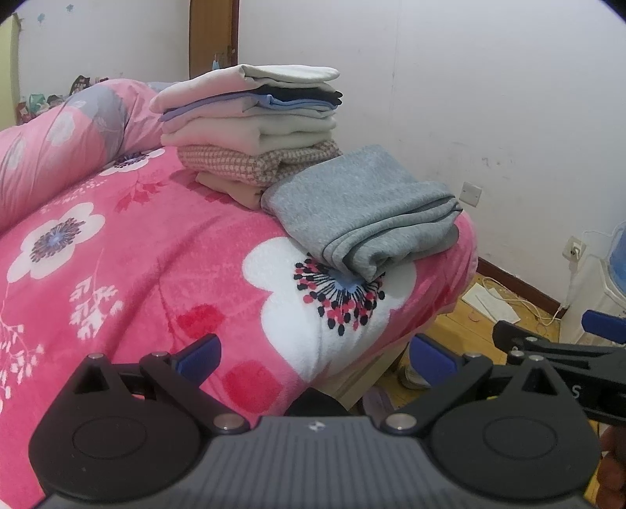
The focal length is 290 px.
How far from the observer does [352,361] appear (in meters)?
0.328

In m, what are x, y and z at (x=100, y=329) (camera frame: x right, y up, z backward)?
(-0.215, -0.059, -0.231)

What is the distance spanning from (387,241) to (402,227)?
0.038 metres

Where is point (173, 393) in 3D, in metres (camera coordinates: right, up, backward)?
(-0.039, -0.034, -0.069)

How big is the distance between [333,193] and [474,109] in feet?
2.961

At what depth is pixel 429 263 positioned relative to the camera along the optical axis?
0.396 m

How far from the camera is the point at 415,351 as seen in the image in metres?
0.128

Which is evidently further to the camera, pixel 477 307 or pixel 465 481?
pixel 477 307

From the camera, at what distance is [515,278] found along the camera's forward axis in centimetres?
105.2

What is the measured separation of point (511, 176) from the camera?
90.0cm

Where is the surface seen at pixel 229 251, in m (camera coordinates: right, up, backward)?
(-0.113, 0.026, -0.373)

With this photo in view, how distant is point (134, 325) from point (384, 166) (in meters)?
0.423

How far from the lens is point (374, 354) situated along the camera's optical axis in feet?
1.315

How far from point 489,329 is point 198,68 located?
2627mm

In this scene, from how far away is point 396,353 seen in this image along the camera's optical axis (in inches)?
25.81

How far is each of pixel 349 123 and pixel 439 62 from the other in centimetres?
54.4

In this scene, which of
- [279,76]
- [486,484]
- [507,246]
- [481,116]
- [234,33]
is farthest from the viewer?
[234,33]

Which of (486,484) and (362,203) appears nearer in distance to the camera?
(486,484)

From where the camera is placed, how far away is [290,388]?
0.817 feet

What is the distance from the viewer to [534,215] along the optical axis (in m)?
0.894

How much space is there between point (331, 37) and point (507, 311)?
4.852ft

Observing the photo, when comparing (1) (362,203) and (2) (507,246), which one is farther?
(2) (507,246)

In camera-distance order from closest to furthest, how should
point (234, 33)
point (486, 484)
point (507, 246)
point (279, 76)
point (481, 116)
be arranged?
point (486, 484) → point (279, 76) → point (481, 116) → point (507, 246) → point (234, 33)
